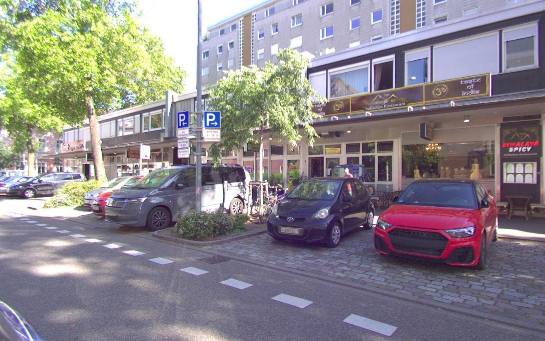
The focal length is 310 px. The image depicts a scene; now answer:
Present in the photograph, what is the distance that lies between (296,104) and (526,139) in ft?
25.9

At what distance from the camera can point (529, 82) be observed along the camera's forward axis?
1067cm

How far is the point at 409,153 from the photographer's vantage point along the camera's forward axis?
13.2 meters

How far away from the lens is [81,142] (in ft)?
114

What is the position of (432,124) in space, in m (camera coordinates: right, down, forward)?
(6.38, -1.78, 12.49)

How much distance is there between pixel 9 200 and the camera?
21044 mm

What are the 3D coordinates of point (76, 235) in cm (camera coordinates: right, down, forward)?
(-519, 168, 826)

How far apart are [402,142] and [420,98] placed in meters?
2.70

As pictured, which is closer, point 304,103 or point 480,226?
point 480,226

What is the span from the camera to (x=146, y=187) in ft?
30.4

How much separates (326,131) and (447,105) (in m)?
5.09

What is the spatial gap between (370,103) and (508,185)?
5477mm

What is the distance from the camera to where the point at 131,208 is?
8473 mm

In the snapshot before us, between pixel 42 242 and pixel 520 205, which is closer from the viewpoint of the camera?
pixel 42 242

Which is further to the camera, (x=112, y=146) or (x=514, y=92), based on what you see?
(x=112, y=146)

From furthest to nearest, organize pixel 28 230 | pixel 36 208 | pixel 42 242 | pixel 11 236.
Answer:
pixel 36 208 > pixel 28 230 > pixel 11 236 > pixel 42 242

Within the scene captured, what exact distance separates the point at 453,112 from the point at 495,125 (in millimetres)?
1979

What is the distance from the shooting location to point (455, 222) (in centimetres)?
490

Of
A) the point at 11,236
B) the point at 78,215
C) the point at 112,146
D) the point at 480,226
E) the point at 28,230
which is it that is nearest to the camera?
the point at 480,226

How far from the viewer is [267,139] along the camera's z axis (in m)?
17.8

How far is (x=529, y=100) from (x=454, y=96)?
1937mm

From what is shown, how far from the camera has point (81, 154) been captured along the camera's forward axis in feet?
96.7

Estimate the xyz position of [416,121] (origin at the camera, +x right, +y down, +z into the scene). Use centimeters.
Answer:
(558, -185, 1211)
